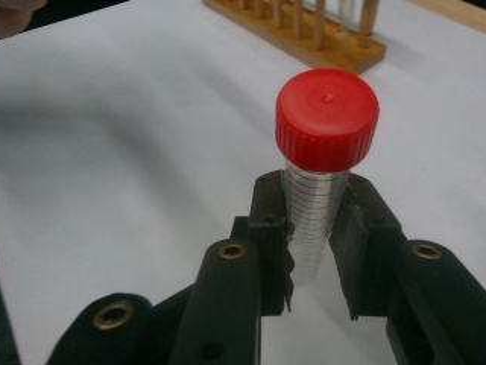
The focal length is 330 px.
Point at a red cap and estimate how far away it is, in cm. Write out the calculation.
Location: (328, 102)
Edge pixels: (327, 69), (327, 172)
Span in pixels = 172 − 69 = 103 px
Actual span ≈ 1.9 cm
Distance from the camera = focal length × actual span / span in pixels = 330 × 1.9 / 103 = 6.1 cm
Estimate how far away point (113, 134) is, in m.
0.287
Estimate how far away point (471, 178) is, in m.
0.250
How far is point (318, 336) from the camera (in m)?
0.185
